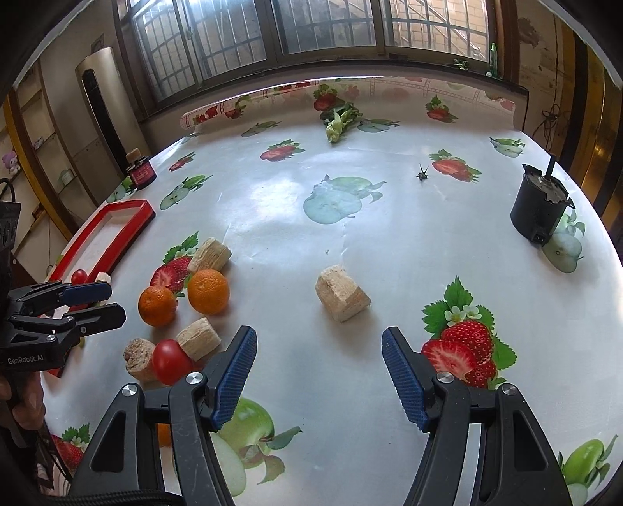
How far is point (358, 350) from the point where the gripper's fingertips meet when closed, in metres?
0.033

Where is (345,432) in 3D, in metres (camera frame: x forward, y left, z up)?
(0.113, -0.016, -0.094)

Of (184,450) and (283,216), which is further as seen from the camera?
(283,216)

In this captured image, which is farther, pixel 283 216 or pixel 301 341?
pixel 283 216

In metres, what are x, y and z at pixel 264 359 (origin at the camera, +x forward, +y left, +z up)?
(0.149, 0.036, -0.061)

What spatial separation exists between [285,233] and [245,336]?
5.36 inches

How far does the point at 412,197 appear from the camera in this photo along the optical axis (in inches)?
9.15

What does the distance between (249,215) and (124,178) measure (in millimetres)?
2086

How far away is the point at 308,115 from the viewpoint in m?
0.471

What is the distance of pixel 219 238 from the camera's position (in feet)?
0.773

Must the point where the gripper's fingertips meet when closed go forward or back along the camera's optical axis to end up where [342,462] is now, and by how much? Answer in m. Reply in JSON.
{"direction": "back", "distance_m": 0.028}

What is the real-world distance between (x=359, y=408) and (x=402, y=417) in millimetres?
26

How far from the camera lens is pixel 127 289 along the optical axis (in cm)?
21.3

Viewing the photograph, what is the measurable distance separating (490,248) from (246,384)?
228 millimetres

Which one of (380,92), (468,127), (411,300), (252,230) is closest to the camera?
(411,300)

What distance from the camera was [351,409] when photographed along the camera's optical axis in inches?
4.81

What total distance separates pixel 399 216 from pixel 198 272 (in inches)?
7.24

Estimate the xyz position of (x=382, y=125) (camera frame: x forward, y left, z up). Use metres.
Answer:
(0.381, -0.122, 0.267)

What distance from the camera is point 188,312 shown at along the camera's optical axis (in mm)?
182

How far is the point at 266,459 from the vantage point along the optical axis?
4.21 inches

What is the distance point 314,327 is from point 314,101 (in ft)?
1.778

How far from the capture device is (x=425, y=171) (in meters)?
0.263

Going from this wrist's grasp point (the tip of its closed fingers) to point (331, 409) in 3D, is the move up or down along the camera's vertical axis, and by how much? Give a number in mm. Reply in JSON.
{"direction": "down", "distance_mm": 47}

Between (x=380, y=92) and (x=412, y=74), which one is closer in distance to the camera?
(x=380, y=92)

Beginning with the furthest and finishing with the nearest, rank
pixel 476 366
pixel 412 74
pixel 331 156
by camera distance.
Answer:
pixel 412 74
pixel 331 156
pixel 476 366

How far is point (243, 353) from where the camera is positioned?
0.318 ft

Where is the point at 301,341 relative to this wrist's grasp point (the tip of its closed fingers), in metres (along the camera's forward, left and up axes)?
(0.025, 0.012, -0.012)
